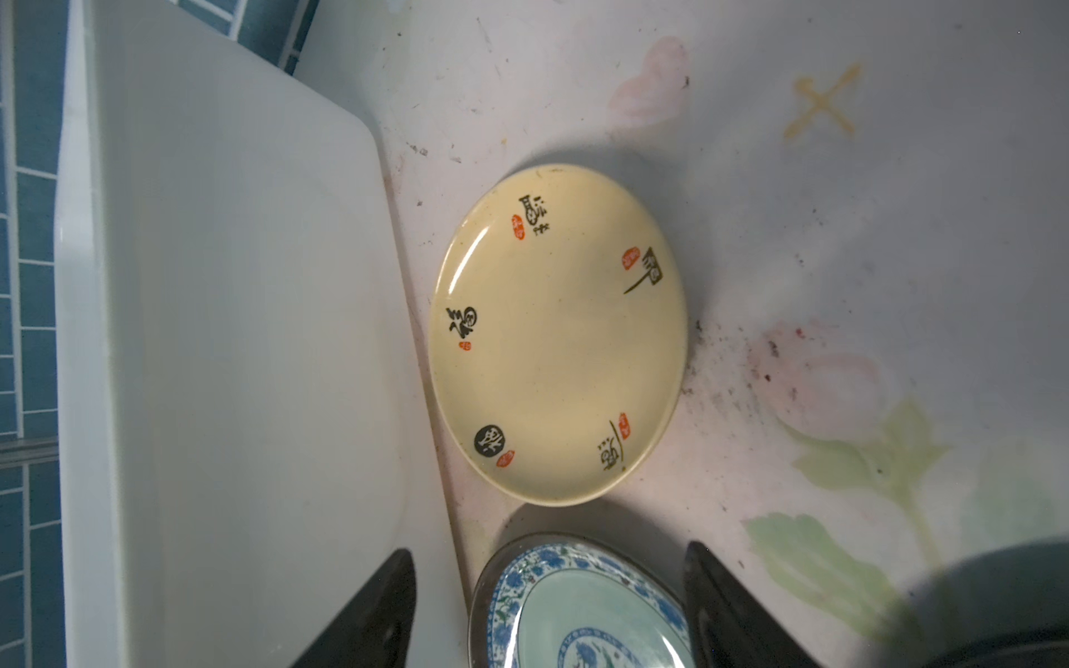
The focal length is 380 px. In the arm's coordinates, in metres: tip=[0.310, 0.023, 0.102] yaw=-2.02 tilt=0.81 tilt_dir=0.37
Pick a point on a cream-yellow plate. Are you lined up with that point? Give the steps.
Cream-yellow plate: at (558, 312)
Going straight down, the gripper lands at: (661, 481)
Offset right in the picture ≈ -0.047 m
Offset up in the picture ≈ 0.072 m
Picture right, in the arm's axes = (cos(yaw), sin(yaw)) = (cos(-2.02), sin(-2.02)) = (-0.434, -0.901)
Picture up, in the arm's axes = (-sin(yaw), cos(yaw)) = (0.901, -0.434)
Move = offset right × picture right + offset up × picture up = -0.047 × (-0.434, -0.901) + 0.072 × (0.901, -0.434) = (0.085, 0.011) m
Goal = tip + move = (0.310, 0.023) + (0.085, 0.011) = (0.395, 0.034) m
Length of the move = √(0.085² + 0.011²) = 0.086 m
Lined up (within 0.02 m)? 0.086 ≥ 0.02, so no
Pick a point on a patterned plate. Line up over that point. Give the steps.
Patterned plate: at (565, 608)
Going straight down, the gripper lands at: (661, 481)
Offset right in the picture ≈ -0.049 m
Offset up in the picture ≈ -0.066 m
Picture right, in the arm's axes = (cos(yaw), sin(yaw)) = (cos(-2.02), sin(-2.02)) = (-0.434, -0.901)
Picture up, in the arm's axes = (-sin(yaw), cos(yaw)) = (0.901, -0.434)
Move = offset right × picture right + offset up × picture up = -0.049 × (-0.434, -0.901) + (-0.066) × (0.901, -0.434) = (-0.038, 0.073) m
Goal = tip + move = (0.310, 0.023) + (-0.038, 0.073) = (0.272, 0.096) m
Length of the move = √((-0.038)² + 0.073²) = 0.082 m
Lined up already (within 0.02 m)? 0.082 ≥ 0.02, so no
